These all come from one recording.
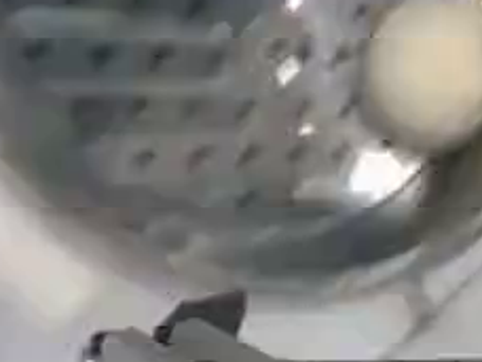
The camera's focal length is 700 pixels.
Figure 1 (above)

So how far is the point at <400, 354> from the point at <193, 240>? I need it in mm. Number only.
321

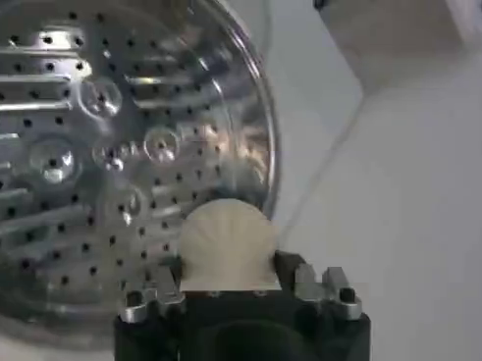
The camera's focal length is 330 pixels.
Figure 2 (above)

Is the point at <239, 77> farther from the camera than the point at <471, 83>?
no

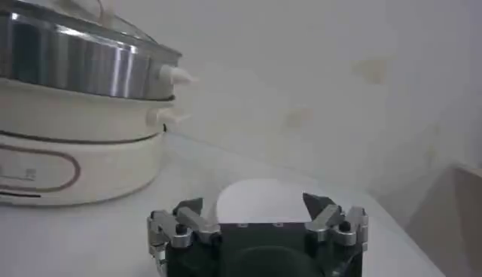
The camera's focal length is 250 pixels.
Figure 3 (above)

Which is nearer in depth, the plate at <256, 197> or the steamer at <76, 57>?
steamer

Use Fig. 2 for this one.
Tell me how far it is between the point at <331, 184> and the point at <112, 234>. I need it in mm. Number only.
448

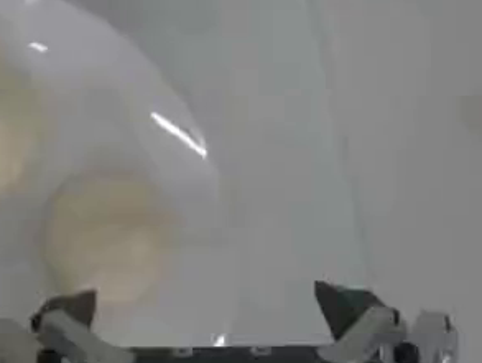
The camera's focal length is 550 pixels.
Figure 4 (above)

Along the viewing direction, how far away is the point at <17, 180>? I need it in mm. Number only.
311

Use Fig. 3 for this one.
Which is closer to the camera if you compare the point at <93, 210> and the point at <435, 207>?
point at <93, 210>

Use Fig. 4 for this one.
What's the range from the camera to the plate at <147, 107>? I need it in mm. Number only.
370

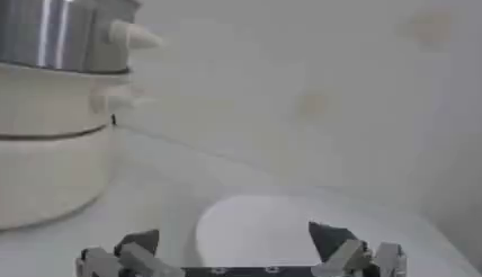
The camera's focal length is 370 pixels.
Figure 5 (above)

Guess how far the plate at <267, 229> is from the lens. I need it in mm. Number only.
459

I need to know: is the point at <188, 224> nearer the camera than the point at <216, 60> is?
yes

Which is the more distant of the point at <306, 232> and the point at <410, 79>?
point at <410, 79>

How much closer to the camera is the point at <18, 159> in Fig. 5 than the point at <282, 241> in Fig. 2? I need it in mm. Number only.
312

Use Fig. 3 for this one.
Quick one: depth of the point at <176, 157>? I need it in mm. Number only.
579

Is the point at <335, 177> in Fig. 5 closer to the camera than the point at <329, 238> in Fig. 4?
no

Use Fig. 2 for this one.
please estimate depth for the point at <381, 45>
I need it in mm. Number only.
902

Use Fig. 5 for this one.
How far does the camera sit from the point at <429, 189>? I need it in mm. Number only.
718

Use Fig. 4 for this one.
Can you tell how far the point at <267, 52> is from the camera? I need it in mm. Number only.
504

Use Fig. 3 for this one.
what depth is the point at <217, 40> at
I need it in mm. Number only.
686

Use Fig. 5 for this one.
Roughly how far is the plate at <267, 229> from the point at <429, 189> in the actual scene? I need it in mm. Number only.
414

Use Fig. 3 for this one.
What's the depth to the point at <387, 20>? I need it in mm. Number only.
628

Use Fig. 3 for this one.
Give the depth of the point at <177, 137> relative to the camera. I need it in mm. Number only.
727

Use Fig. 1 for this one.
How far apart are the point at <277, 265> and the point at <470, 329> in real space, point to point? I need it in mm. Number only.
308

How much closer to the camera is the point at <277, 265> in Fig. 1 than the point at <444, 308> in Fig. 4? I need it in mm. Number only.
207

